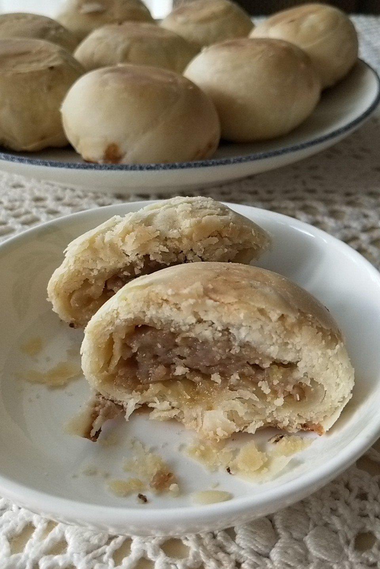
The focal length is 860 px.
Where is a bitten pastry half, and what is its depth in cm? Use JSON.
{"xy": [220, 351], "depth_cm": 21.0}
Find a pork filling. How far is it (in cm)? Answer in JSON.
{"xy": [202, 363], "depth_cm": 21.4}
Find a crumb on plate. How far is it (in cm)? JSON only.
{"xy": [210, 496], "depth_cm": 18.7}
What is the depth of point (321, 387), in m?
0.203
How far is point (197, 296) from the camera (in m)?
0.198
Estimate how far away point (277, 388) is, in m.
0.208
